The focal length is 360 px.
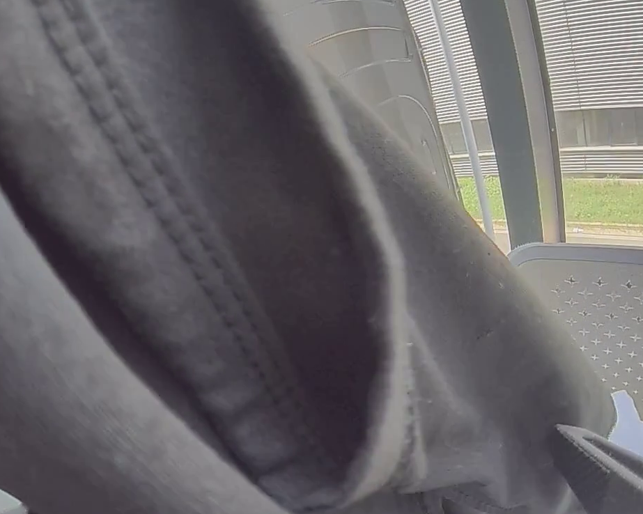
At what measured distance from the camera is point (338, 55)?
37.2cm

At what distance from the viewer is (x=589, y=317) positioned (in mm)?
444

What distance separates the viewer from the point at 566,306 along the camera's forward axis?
0.461 meters

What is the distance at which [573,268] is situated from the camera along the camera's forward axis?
42.5 cm

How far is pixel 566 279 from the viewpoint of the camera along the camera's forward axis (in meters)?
0.440

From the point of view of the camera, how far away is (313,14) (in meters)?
0.341

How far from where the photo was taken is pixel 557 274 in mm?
444

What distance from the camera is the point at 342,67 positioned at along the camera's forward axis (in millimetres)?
377

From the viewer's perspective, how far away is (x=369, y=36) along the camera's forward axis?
1.349 ft
